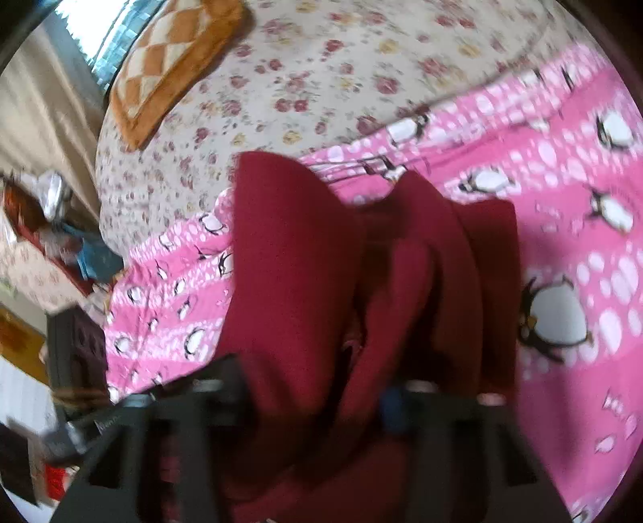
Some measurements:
(1) Out of the spot at x=176, y=388 and the spot at x=343, y=117, which is closer in?
Solution: spot at x=176, y=388
(2) Out of the spot at x=476, y=363 and the spot at x=113, y=319, which is closer in?
Solution: spot at x=476, y=363
(3) Out of the spot at x=470, y=305 and the spot at x=395, y=165, which is closer in?
Solution: spot at x=470, y=305
(4) how far away is the spot at x=224, y=293 from the camera in this shot
(in meters)
Solution: 0.340
